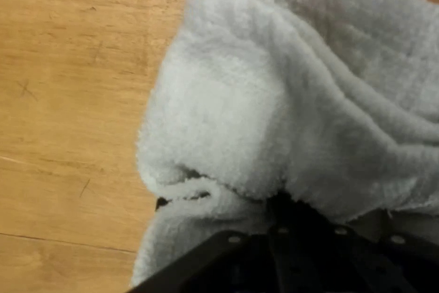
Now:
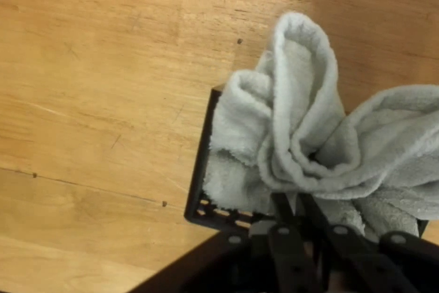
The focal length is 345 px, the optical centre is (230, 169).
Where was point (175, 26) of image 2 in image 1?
[142, 53]
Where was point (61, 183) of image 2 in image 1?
[26, 239]
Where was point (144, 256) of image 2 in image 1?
out of view
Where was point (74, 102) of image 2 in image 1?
[34, 148]
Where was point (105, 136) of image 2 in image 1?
[72, 183]
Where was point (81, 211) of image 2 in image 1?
[50, 269]
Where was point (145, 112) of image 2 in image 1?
[116, 153]
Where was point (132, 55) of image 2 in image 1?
[96, 90]
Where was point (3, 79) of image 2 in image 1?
out of view
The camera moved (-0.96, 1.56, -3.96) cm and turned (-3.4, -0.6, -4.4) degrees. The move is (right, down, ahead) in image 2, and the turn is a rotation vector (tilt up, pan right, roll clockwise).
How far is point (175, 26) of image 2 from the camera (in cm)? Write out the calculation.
In image 1: (142, 53)
Lens distortion: small
Corrected for the turn = (142, 53) rotated by (3.4, 0.6, 4.4) degrees = (154, 24)
Disparity in x = 154 - 175 = -21 px
Pixels from centre = 154 - 230 = -76 px
Depth = (focal length * move right - pixels from centre * move ahead) / disparity = (345 * (-0.96) - (-76) * (-3.96)) / (-21) = (-331.2 - 300.96) / (-21) = -632.16 / (-21) = 30.1 cm
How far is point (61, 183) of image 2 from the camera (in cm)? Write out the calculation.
In image 1: (26, 239)
Lens distortion: small
Corrected for the turn = (26, 239) rotated by (3.4, 0.6, 4.4) degrees = (29, 202)
Disparity in x = 29 - 61 = -32 px
Pixels from centre = 29 - 230 = -201 px
Depth = (focal length * move right - pixels from centre * move ahead) / disparity = (345 * (-0.96) - (-201) * (-3.96)) / (-32) = (-331.2 - 795.96) / (-32) = -1127.16 / (-32) = 35.2 cm
